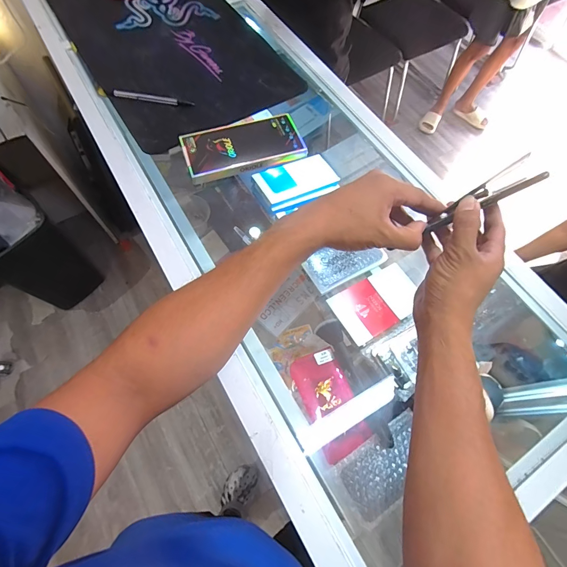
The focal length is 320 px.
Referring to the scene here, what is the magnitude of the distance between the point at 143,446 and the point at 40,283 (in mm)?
1033

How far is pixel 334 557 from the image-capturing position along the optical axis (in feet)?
0.936

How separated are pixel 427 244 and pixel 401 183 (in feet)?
0.340

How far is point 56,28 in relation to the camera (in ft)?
1.934

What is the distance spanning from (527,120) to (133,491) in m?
2.850

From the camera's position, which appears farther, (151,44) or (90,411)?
(151,44)

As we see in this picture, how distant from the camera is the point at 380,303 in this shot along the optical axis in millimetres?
598

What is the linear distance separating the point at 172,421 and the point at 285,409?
0.954m

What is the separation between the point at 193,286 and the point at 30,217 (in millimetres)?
1319

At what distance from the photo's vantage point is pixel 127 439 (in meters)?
0.274

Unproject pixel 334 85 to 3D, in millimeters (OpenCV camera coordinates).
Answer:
(90, -349, 566)

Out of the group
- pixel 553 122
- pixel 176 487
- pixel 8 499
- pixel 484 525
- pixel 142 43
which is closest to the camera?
pixel 8 499

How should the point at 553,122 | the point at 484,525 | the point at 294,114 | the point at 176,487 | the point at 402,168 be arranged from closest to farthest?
1. the point at 484,525
2. the point at 402,168
3. the point at 294,114
4. the point at 176,487
5. the point at 553,122

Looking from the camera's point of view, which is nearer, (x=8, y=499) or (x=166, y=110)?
(x=8, y=499)

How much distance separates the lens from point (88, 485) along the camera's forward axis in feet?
0.740

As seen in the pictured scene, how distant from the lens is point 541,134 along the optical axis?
6.563 ft

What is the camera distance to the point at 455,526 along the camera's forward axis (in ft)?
0.808

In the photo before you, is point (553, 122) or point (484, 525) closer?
point (484, 525)

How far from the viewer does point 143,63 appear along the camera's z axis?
1.808 ft

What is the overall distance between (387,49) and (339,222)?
5.962 ft

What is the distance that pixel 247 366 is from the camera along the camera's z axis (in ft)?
1.153

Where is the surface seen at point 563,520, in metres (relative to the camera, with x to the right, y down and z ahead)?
(1.101, 0.933, 1.267)

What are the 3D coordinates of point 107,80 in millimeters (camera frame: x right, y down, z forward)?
(-289, -334, 529)
